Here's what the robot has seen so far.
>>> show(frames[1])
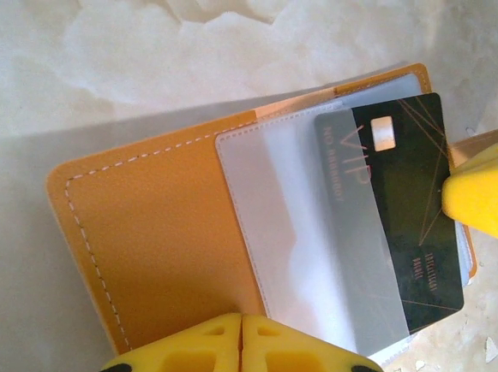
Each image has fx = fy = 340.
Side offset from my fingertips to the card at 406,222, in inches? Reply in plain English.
About 2.4 in right, I think.
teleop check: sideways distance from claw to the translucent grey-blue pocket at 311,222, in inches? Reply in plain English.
Close to 0.9 in right.
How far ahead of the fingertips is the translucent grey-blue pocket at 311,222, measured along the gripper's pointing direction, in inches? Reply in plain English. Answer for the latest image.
Something like 0.9 in.
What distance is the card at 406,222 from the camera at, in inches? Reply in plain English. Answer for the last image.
The camera is 4.8 in from the card at 406,222.
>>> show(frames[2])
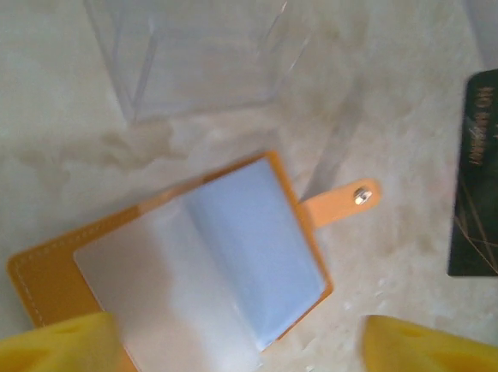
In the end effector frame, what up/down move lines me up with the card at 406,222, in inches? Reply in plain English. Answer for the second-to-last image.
A correction of 0.6 in up.
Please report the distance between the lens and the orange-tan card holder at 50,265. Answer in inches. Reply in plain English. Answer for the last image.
The depth is 5.3 in.
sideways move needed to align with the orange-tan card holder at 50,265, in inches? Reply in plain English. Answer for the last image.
Close to 3.0 in left.
